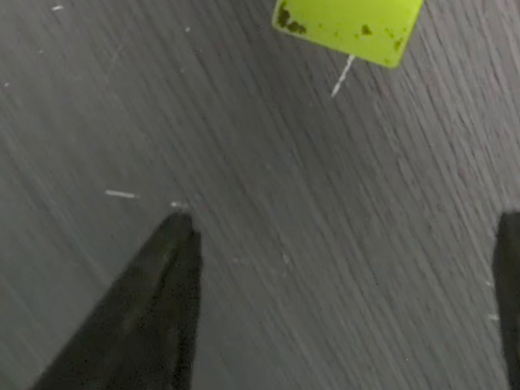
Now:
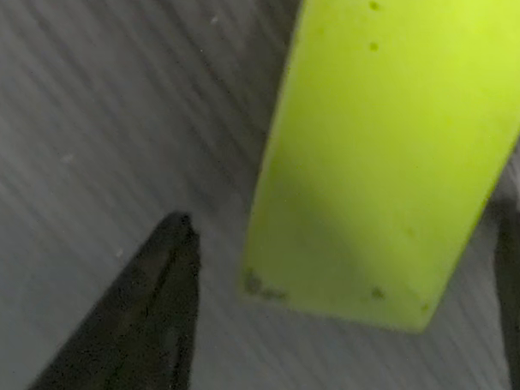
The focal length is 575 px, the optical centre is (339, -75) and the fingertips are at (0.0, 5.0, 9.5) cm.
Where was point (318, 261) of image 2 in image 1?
[327, 0]
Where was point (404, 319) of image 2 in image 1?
[383, 54]
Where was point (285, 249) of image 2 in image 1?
out of view
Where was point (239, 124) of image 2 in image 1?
out of view
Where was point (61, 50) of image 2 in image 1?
out of view
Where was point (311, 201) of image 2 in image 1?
out of view
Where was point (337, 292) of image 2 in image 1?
[339, 28]
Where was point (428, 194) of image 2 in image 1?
out of view
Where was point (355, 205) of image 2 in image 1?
out of view
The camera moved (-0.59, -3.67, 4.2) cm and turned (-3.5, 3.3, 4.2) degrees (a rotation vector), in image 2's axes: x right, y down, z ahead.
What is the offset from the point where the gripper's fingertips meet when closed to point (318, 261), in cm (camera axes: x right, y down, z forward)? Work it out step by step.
Match in image 1: (327, 0)
Lens distortion: small
Without the rotation = (327, 0) rotated by (3.5, -3.3, -4.2) degrees = (298, -33)
Shift in y = -33 - 261 = -294 px
Pixels from centre = -33 - (-75) = 42 px
Depth = (focal length * move down - pixels from centre * move ahead) / shift = (575 * (-3.67) - 42 * 4.2) / (-294) = (-2110.25 - 176.4) / (-294) = -2286.65 / (-294) = 7.8 cm
Right of the camera ≈ -0.3 cm
Down from the camera ≈ 4.3 cm
From the fingertips = (right, down, depth) - fingertips = (-0.3, 4.3, 7.8) - (0.0, 5.0, 9.5) = (-0.3, -0.7, -1.7) cm
Would the fingertips close on that exact spot? maybe
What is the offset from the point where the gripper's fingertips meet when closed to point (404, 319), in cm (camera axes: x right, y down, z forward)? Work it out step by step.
Match in image 1: (383, 54)
Lens distortion: small
Without the rotation = (383, 54) rotated by (3.5, -3.3, -4.2) degrees = (357, 15)
Shift in y = 15 - 319 = -304 px
Pixels from centre = 15 - (-75) = 90 px
Depth = (focal length * move down - pixels from centre * move ahead) / shift = (575 * (-3.67) - 90 * 4.2) / (-304) = (-2110.25 - 378) / (-304) = -2488.25 / (-304) = 8.2 cm
Right of the camera ≈ 0.9 cm
Down from the camera ≈ 5.3 cm
From the fingertips = (right, down, depth) - fingertips = (0.9, 5.3, 8.2) - (0.0, 5.0, 9.5) = (0.9, 0.3, -1.3) cm
Would the fingertips close on that exact spot? yes
